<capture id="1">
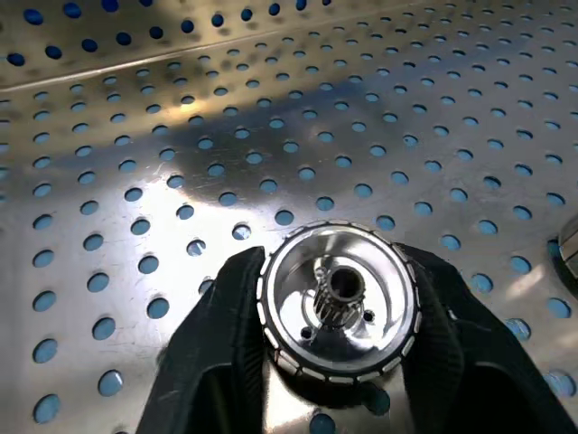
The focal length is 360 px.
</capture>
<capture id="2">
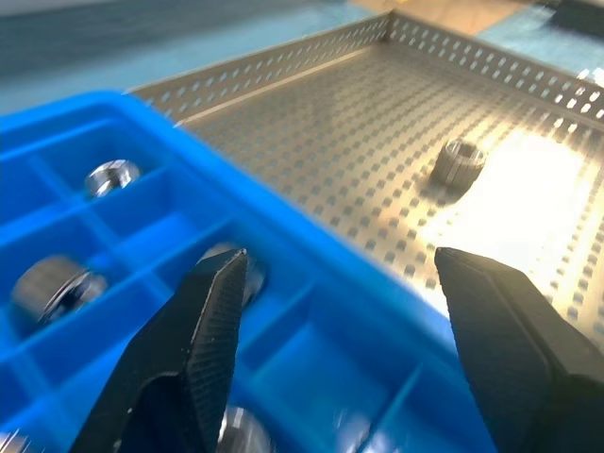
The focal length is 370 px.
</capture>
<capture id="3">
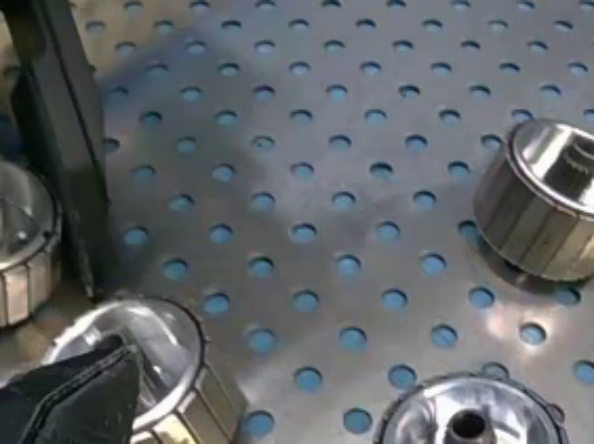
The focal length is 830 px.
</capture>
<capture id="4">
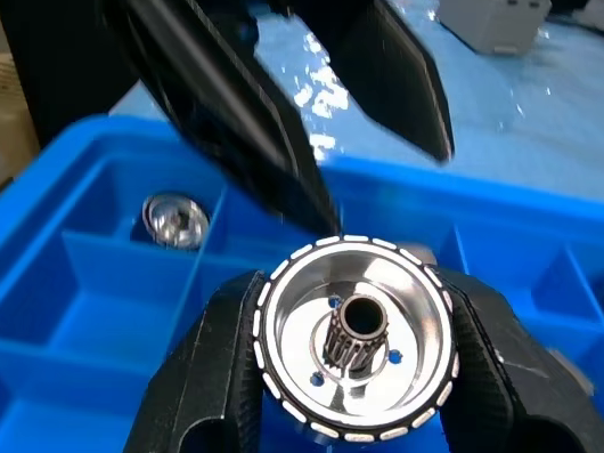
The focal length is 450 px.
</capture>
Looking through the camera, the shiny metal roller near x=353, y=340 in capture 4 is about 0.073 metres away.
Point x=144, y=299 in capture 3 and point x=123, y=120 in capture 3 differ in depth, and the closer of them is point x=144, y=299 in capture 3.
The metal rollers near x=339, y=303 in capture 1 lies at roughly 0.075 metres from the camera.
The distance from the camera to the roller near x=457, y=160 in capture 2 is 0.273 metres.
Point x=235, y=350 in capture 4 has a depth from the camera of 0.070 metres.
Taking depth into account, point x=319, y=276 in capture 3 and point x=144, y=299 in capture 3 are 0.050 metres apart.
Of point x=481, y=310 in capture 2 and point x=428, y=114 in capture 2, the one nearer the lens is point x=481, y=310 in capture 2.
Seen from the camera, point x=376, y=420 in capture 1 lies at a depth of 0.087 metres.
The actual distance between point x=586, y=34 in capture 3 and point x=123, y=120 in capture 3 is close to 0.145 metres.
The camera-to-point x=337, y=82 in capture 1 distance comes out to 0.185 metres.
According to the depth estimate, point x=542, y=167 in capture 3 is 0.197 metres from the camera.
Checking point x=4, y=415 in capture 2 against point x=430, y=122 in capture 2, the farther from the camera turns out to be point x=430, y=122 in capture 2.
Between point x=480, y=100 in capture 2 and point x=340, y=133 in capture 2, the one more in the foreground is point x=340, y=133 in capture 2.
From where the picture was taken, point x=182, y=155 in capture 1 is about 0.152 metres away.
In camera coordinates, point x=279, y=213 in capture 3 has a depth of 0.217 metres.
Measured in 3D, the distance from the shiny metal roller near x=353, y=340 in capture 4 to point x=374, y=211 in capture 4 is 0.131 metres.
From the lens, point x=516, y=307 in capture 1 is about 0.112 metres away.
